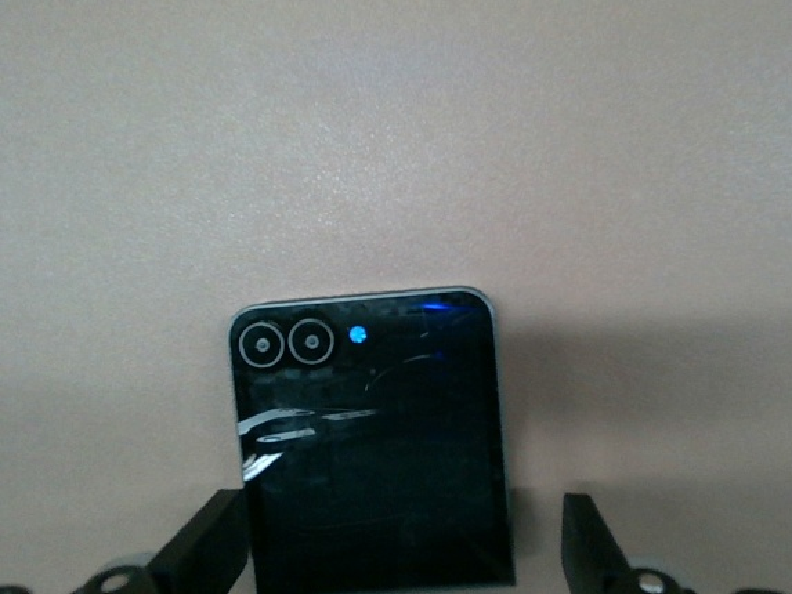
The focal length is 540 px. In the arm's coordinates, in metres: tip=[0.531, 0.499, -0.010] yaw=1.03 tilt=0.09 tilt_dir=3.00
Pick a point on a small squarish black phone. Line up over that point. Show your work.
Small squarish black phone: at (369, 441)
Spot straight below the gripper: (410, 506)
Gap right in the picture ≈ -0.008 m
Gap up in the picture ≈ 0.025 m
Picture right, in the arm's axes = (cos(yaw), sin(yaw)) = (cos(1.03), sin(1.03)) = (0.515, 0.857)
Picture up, in the arm's axes = (-sin(yaw), cos(yaw)) = (-0.857, 0.515)
Move = gap right × picture right + gap up × picture up = -0.008 × (0.515, 0.857) + 0.025 × (-0.857, 0.515) = (-0.026, 0.006) m
Target = tip + move = (0.531, 0.499) + (-0.026, 0.006) = (0.505, 0.505) m
Distance to move = √((-0.026)² + 0.006²) = 0.027 m
Already lined up (within 0.02 m)? 0.027 ≥ 0.02, so no
